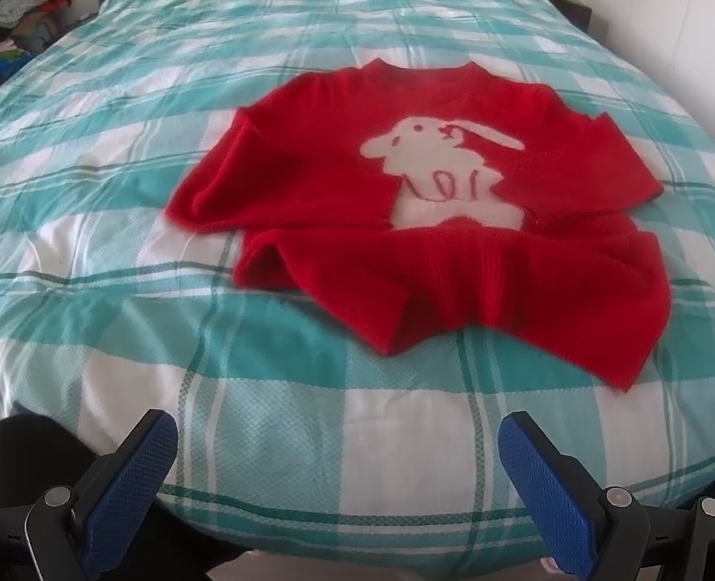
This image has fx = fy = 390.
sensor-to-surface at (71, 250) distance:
299 millimetres
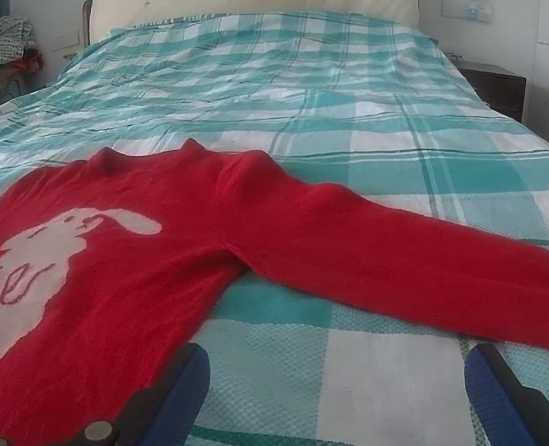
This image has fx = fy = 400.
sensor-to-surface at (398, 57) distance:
1170 millimetres
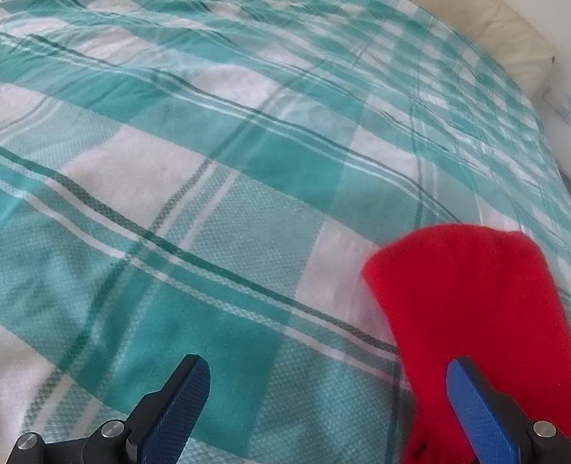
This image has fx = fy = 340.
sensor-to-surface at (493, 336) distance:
191 millimetres
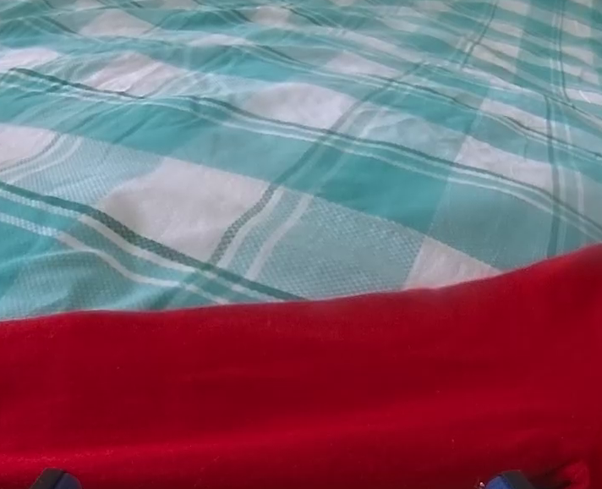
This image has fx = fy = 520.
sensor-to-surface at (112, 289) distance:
236 millimetres
